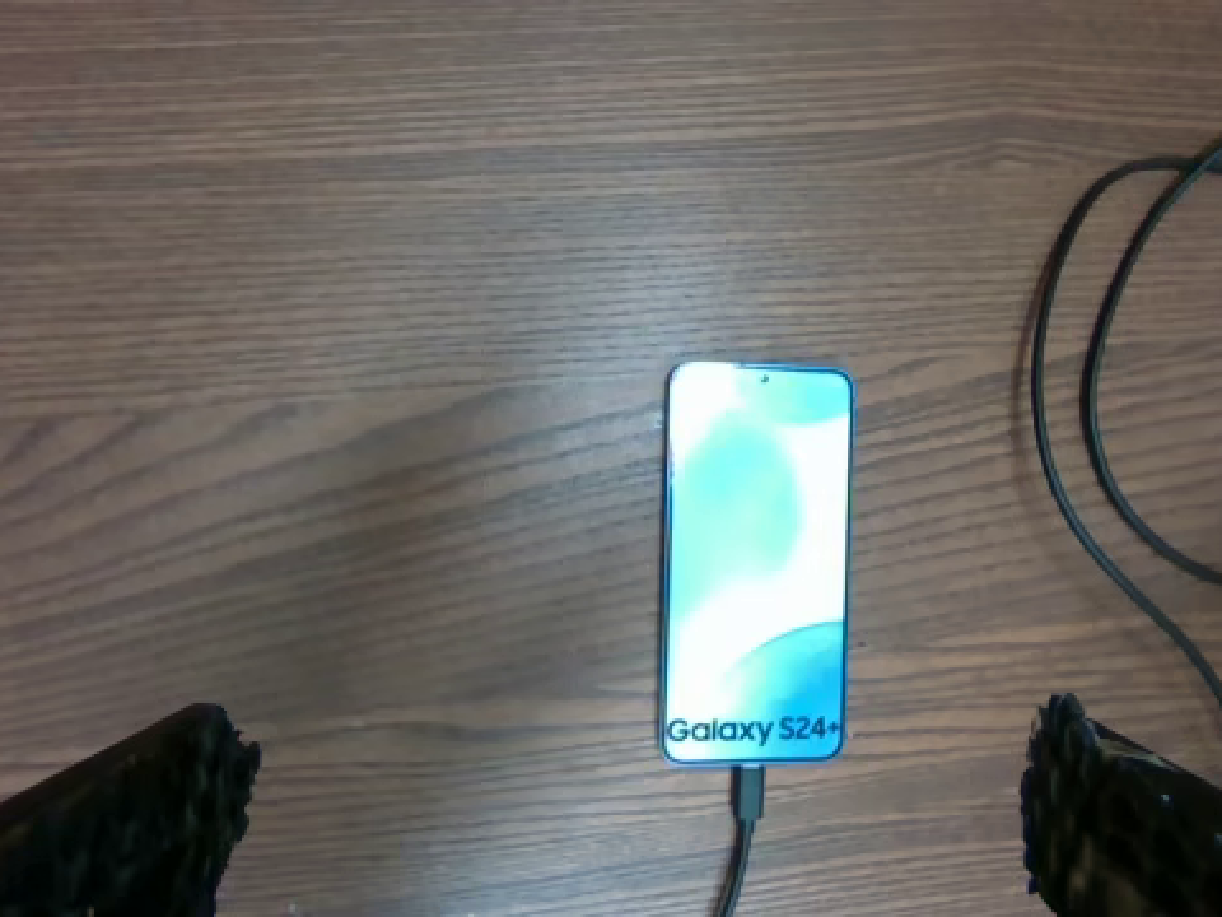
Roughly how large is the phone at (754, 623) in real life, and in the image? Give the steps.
Actual span: about 15.8 cm
Opposite edges: (751, 763), (762, 366)
Span in the image = sqrt((762 - 751)^2 + (763 - 366)^2) = 397 px
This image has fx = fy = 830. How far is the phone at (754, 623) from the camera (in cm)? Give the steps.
Distance from the camera = focal length * actual span / span in the image = 830 * 15.8 / 397 = 33.0 cm
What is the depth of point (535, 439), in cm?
32.3
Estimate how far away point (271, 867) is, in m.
0.31
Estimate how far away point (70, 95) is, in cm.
29.8
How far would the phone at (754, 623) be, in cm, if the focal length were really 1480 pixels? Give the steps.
Distance from the camera = focal length * actual span / span in the image = 1480 * 15.8 / 397 = 58.9 cm
